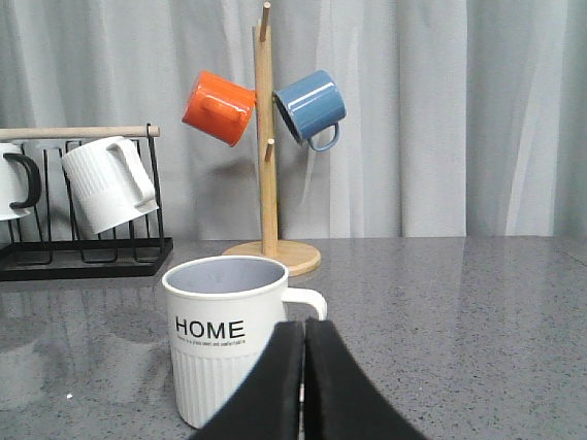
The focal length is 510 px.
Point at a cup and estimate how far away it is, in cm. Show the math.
Pixel: (111, 185)
Opposite edges: (92, 142), (127, 221)
Size in pixels = √((127 - 92)² + (221 - 142)²) = 86 px
Actual size ≈ 9.8 cm
Depth = focal length × actual size / size in pixels = 510 × 9.8 / 86 = 58.1 cm
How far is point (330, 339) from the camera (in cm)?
10.0
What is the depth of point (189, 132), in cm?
74.5
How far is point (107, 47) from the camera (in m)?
0.719
